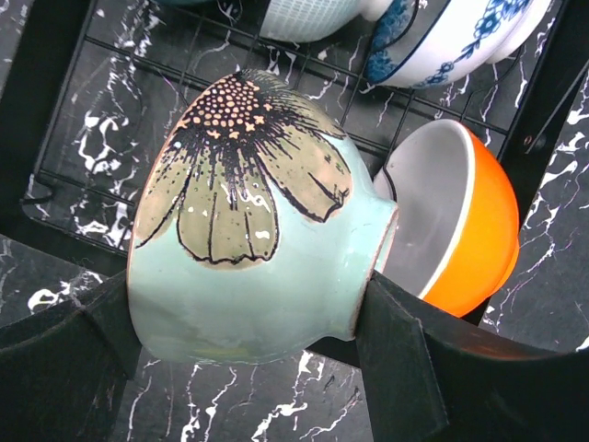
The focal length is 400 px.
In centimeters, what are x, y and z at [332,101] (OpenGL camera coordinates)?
(2.6, 8.3, -28.0)

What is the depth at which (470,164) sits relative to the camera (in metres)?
0.172

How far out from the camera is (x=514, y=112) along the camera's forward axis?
287 millimetres

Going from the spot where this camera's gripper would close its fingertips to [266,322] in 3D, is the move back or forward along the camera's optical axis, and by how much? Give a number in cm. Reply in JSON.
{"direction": "back", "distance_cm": 3.2}

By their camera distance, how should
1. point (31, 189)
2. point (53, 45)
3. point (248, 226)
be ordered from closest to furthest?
point (248, 226), point (53, 45), point (31, 189)

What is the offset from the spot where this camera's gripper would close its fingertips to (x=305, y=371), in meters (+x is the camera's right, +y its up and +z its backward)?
(0.024, -0.092, -0.145)

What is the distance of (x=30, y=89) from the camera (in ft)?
0.696

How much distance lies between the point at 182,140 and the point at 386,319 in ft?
0.239

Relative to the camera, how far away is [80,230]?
0.277 metres

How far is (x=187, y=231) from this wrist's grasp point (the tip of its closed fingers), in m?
0.046

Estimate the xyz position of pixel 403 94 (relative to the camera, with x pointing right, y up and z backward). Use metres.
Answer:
(0.075, 0.087, -0.279)

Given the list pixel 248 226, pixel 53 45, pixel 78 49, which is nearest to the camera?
pixel 248 226

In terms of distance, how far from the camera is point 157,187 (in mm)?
107

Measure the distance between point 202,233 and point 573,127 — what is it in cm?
29.4

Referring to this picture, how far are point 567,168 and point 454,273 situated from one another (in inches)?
7.31

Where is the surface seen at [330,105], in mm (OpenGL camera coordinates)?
(25, 80, -280)

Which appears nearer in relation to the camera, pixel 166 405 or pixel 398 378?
pixel 398 378

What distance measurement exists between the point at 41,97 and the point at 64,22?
4.5 cm

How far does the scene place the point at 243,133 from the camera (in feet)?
0.375

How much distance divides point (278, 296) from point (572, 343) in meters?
0.290

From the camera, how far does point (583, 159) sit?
0.292m

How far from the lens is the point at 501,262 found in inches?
7.07

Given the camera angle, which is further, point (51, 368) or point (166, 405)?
point (166, 405)

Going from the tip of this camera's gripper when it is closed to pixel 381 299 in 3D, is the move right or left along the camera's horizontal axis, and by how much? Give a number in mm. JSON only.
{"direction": "right", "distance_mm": 40}

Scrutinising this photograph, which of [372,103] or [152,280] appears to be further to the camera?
[372,103]

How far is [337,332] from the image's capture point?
0.129 metres

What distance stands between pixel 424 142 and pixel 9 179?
24.3 centimetres
